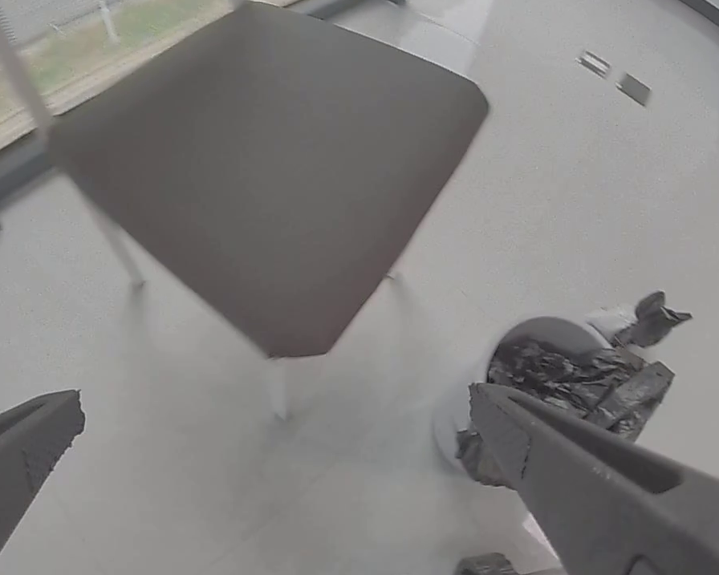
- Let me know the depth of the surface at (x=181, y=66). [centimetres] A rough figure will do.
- 39 cm.
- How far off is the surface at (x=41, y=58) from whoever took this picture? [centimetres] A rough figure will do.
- 63 cm.
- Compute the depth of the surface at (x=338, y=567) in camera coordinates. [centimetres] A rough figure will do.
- 61 cm.
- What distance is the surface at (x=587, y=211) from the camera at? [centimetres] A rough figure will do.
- 99 cm.
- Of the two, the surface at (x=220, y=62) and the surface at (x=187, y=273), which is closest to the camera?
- The surface at (x=187, y=273).
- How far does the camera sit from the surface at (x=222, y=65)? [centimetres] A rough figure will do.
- 40 cm.
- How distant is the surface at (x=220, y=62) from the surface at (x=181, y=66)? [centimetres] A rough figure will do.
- 5 cm.
